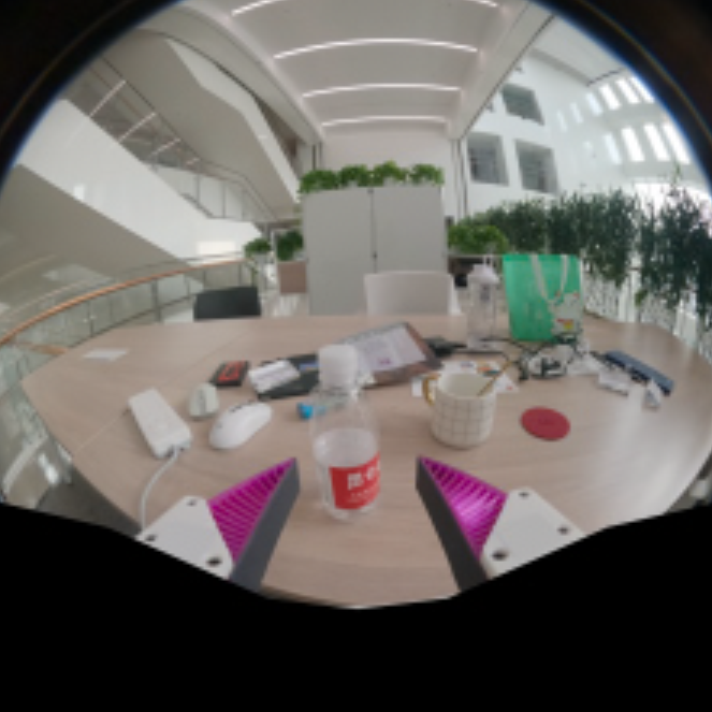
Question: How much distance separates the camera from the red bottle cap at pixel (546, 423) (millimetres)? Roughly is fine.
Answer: 351

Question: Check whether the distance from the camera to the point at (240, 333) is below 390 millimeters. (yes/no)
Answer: No

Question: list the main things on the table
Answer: bottle, mug, mouse, power strip, red coaster, bag, cables, papers

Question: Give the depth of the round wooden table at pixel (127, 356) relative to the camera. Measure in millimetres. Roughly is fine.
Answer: 831

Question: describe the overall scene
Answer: A fisheye view of a cluttered light wood table, with two gripper fingers with magenta ribbed inner faces at the bottom. On the table are a plastic bottle, a mug, a white mouse, cables, papers and a bag. Behind it are chairs, white cabinets topped with plants, and a bright, modern white interior.

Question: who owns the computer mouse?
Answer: can't tell from the photo

